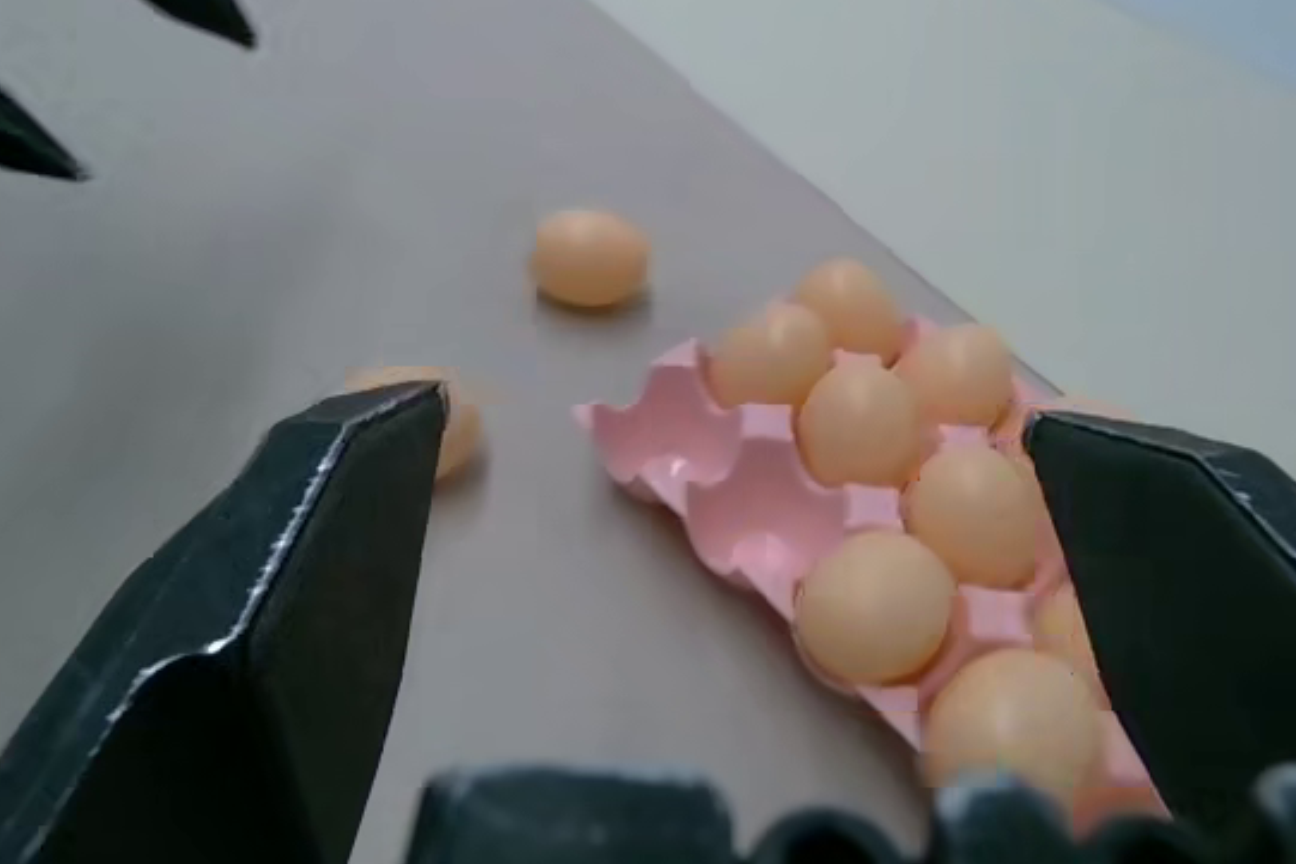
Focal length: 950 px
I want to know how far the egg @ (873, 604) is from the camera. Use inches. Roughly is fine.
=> 10
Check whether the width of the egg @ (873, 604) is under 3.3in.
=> yes
